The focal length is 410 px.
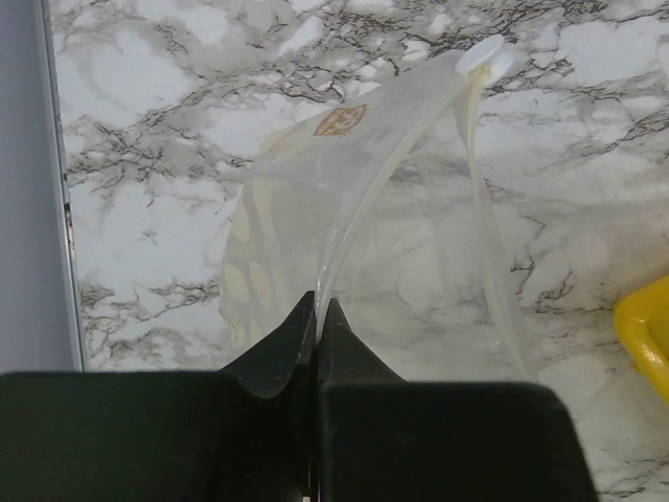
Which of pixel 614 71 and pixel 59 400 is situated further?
pixel 614 71

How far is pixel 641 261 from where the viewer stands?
0.261m

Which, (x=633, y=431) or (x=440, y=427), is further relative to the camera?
(x=633, y=431)

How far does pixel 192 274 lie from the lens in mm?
349

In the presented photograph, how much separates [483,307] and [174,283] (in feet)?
0.835

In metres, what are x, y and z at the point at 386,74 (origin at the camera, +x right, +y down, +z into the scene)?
(0.036, -0.133, 0.300)

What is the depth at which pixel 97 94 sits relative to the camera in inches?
14.53

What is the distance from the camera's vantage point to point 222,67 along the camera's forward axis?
334mm

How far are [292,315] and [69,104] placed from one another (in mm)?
385

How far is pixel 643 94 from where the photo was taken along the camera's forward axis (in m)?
0.257

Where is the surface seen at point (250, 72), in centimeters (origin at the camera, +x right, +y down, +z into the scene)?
(-7.0, -14.7, 32.8)

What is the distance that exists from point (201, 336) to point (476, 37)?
1.031 feet

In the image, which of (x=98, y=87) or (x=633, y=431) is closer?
(x=633, y=431)

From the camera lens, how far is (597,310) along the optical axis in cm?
26.9

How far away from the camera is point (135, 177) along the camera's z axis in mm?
361

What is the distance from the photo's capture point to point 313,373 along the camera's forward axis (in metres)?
0.085

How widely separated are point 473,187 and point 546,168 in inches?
1.91

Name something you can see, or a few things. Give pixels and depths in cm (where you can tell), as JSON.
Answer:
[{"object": "zip-top bag", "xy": [366, 208]}, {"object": "zipper strip", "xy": [475, 189], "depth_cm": 28.6}]
